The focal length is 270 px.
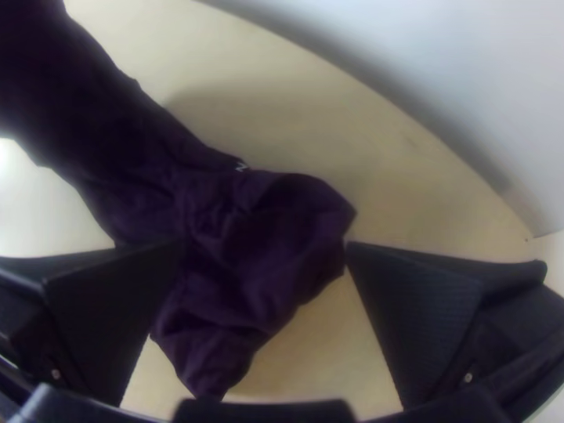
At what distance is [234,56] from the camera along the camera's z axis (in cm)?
33.0

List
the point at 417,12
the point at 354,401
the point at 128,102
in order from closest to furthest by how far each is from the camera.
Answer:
the point at 128,102 → the point at 354,401 → the point at 417,12

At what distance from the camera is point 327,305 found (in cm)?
27.7

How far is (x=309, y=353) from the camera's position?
10.41 inches

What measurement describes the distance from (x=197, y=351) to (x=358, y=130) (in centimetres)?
30.6

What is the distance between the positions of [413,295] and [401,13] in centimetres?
49.2

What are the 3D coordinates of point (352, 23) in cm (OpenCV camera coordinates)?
(14.8, -36.6, 42.4)

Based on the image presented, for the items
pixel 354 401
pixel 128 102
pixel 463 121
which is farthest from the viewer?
pixel 463 121

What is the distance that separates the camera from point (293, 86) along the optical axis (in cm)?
32.7

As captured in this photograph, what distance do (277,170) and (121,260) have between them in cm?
24.9

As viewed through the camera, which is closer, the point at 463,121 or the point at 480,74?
the point at 480,74

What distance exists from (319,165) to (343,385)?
0.263m

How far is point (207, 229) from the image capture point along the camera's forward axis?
20.2 centimetres

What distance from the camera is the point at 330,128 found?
32.0 cm

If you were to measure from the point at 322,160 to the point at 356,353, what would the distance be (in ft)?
0.754

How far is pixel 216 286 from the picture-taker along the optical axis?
0.201 meters

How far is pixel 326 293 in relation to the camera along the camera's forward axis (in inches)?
11.00

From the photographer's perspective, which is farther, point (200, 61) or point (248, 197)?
point (200, 61)

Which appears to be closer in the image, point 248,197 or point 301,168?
point 248,197

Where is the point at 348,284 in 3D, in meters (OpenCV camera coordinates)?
(0.074, 0.082, 0.284)

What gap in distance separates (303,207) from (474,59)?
43.1cm

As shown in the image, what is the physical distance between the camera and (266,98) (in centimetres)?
32.0

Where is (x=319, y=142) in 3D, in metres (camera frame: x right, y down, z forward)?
(0.046, -0.081, 0.314)
